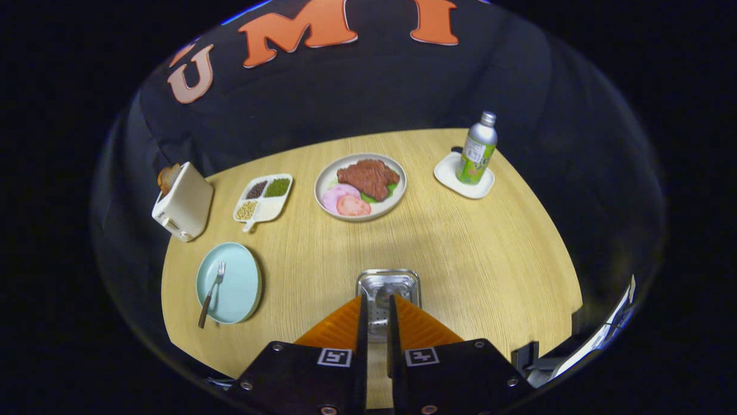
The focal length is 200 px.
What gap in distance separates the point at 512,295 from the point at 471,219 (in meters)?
0.188

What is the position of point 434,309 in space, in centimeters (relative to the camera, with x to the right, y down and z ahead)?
(10.0, 18.1, 25.4)

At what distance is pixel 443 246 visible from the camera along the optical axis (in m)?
0.327

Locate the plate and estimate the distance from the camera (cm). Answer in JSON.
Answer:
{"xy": [228, 283], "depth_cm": 31.7}

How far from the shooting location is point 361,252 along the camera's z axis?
1.127 ft

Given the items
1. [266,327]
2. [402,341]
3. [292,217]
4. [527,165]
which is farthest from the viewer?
[527,165]

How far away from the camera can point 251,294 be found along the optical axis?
0.297 meters

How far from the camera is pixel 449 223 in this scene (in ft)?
1.168

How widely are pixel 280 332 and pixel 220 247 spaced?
10.12 inches

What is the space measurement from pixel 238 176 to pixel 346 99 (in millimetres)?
475

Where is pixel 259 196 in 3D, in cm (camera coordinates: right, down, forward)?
(-28.9, -3.7, 46.8)

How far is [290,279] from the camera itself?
323mm

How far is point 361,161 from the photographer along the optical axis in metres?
0.478

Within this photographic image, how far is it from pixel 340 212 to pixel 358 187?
7.8 cm

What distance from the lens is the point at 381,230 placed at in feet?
1.206

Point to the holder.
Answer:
(389, 286)

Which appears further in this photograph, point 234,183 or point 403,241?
point 234,183

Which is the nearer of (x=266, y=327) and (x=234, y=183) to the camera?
(x=266, y=327)

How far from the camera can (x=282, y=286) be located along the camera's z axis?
1.033ft
